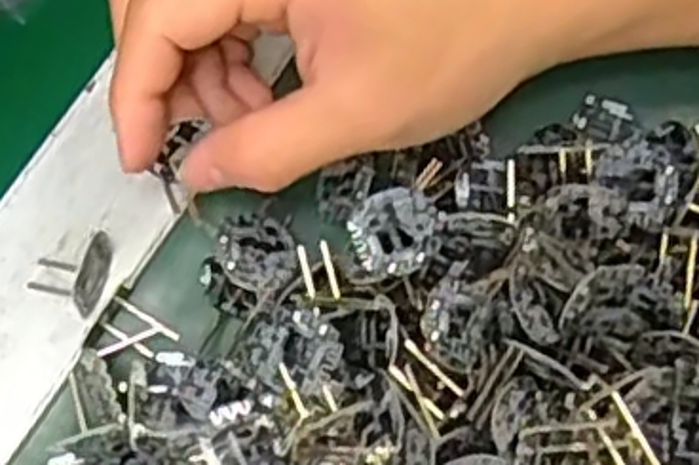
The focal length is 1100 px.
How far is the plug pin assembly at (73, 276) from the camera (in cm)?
32.5
